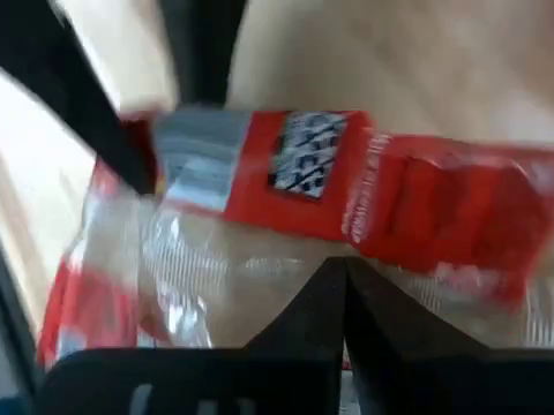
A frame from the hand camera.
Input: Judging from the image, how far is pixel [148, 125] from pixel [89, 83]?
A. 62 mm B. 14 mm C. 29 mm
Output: C
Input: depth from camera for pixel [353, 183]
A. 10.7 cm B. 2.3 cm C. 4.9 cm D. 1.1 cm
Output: A
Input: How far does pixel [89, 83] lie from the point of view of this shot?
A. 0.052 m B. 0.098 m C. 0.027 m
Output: B
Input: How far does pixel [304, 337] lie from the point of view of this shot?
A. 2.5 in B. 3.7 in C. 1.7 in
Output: A
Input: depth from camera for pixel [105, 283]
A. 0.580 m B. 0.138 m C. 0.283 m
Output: B
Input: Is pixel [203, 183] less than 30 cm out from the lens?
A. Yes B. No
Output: A
